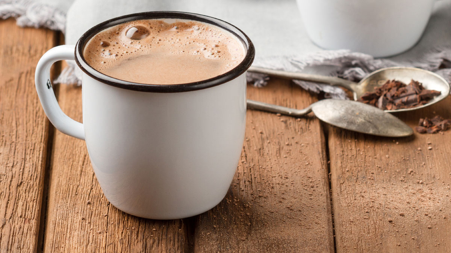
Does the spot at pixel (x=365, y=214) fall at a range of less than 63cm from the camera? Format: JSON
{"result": true}
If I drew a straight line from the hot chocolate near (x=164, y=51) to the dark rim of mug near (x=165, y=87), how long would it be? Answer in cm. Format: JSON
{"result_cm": 5.0}
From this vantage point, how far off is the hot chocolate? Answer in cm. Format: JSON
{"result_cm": 37.4}
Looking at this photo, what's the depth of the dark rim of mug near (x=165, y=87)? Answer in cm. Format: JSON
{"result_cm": 32.9}
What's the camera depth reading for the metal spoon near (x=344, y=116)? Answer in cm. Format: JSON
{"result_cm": 45.6}
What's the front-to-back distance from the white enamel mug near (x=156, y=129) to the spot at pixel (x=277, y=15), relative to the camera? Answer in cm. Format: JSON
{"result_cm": 23.3}
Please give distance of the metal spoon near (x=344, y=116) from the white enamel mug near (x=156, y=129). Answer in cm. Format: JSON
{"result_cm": 15.5}
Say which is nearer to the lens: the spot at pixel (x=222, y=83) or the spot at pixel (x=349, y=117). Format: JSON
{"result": "spot at pixel (x=222, y=83)"}
